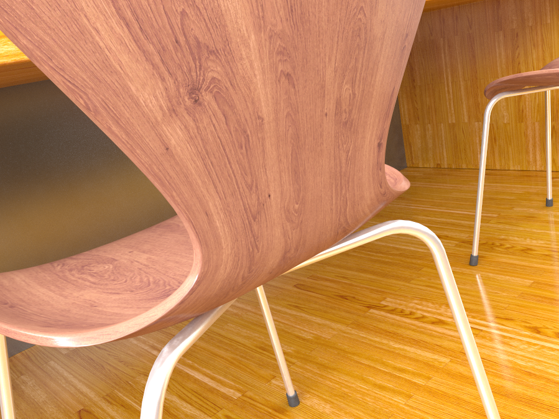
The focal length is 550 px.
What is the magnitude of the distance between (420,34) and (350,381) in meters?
1.41

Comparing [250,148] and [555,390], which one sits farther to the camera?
[555,390]

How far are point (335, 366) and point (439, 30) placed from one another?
4.42ft

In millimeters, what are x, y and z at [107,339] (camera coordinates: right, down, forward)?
(-96, 73, 311)

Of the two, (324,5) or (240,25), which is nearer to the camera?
(240,25)

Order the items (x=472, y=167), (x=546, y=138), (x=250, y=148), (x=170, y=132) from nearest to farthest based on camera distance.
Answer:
(x=170, y=132), (x=250, y=148), (x=546, y=138), (x=472, y=167)

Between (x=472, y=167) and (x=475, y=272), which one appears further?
(x=472, y=167)

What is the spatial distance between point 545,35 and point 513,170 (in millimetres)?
437

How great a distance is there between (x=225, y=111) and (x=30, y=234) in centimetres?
105

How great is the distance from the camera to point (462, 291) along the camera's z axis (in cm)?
110

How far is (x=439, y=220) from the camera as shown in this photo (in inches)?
59.6

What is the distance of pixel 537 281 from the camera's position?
1084 mm

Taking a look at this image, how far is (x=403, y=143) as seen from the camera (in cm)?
212

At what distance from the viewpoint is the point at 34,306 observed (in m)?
0.41

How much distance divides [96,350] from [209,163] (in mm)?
968

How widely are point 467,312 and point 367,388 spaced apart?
11.0 inches

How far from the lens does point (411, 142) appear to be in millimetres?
2089

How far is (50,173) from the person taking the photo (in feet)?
4.04

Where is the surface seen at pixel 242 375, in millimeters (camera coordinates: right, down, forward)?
(-64, 289, 966)

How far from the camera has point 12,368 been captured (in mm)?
1153

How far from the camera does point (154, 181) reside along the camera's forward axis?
0.30 metres

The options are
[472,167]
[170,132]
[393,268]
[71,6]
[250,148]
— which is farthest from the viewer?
[472,167]

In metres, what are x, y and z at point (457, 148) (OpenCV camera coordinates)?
(0.64, -0.22, 1.96)
